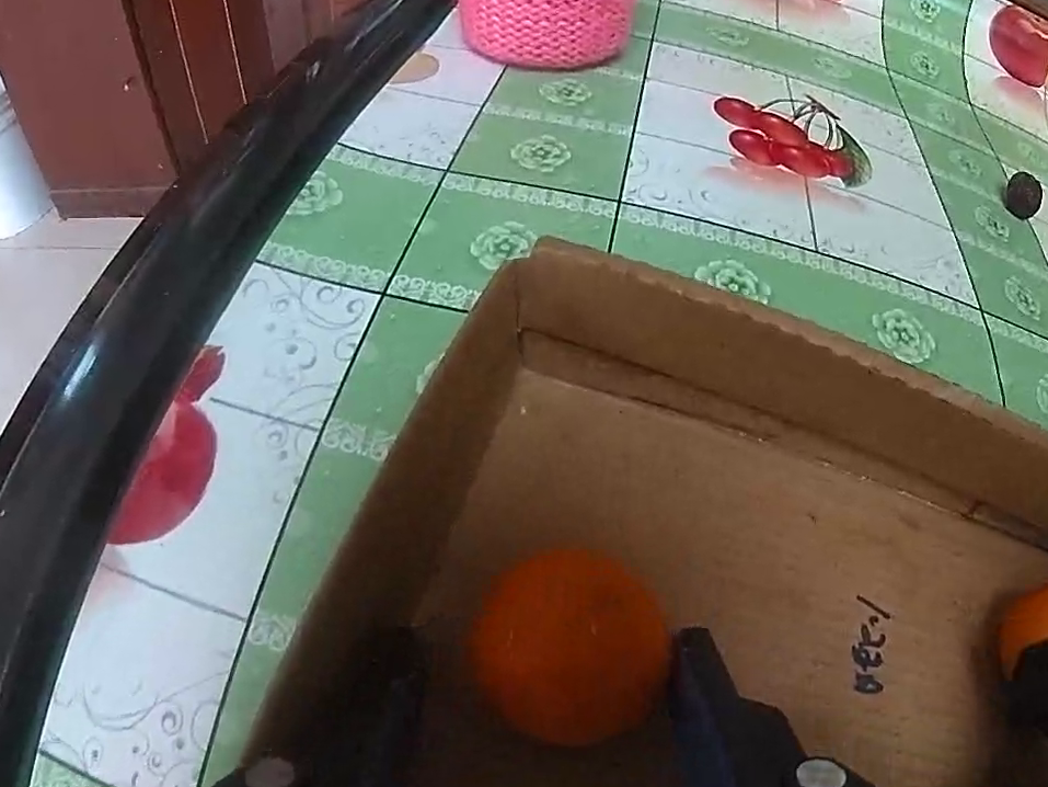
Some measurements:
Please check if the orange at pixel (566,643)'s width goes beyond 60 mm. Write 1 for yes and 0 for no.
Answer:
0
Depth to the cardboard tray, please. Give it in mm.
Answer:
The cardboard tray is at a depth of 155 mm.
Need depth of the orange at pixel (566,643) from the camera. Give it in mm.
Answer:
From where the picture was taken, the orange at pixel (566,643) is about 104 mm away.
